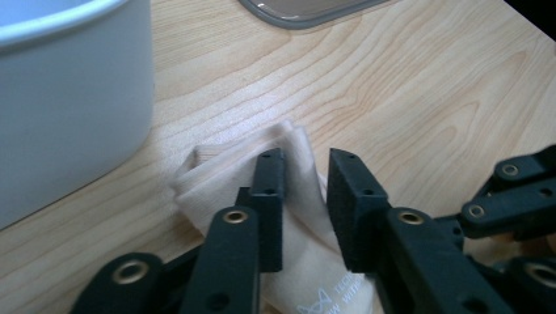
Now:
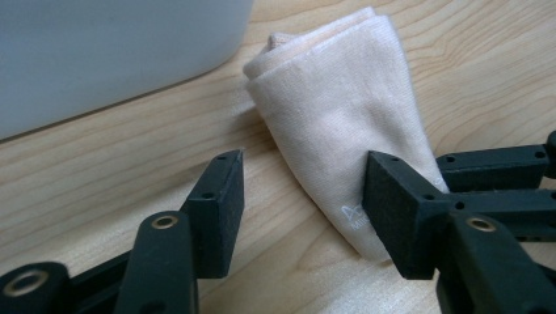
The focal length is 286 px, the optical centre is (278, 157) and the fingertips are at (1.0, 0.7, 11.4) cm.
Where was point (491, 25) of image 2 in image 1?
[393, 67]
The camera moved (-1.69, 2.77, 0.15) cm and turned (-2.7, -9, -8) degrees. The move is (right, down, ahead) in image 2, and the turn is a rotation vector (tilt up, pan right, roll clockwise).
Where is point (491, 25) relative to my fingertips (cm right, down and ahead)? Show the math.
Same point in image 1: (393, 67)
Lens distortion: small
Corrected for the turn = (393, 67) rotated by (2.7, 9, 8) degrees = (466, 66)
Disparity in y = 66 - 25 = 41 px
Pixels from centre = 66 - 157 = -91 px
Depth = (focal length · move down - pixels from centre · move ahead) / disparity = (286 · 2.77 - (-91) · 0.15) / 41 = (792.22 - (-13.65)) / 41 = 805.87 / 41 = 19.7 cm
Right of the camera ≈ 14.8 cm
Down from the camera ≈ -9.2 cm
Offset = (right, down, depth) - fingertips = (14.8, -9.2, 19.7) - (1.0, 0.7, 11.4) = (13.8, -9.9, 8.3) cm
If I closed now, would that point be between the fingertips? no
